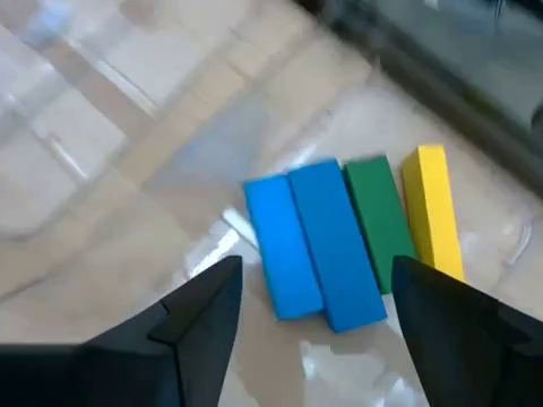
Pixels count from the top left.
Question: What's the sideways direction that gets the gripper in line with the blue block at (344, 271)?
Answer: right

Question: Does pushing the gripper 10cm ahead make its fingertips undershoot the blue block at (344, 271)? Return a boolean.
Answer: False

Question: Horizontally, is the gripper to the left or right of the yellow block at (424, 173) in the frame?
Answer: left

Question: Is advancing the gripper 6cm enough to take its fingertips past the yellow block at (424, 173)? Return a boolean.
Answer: False

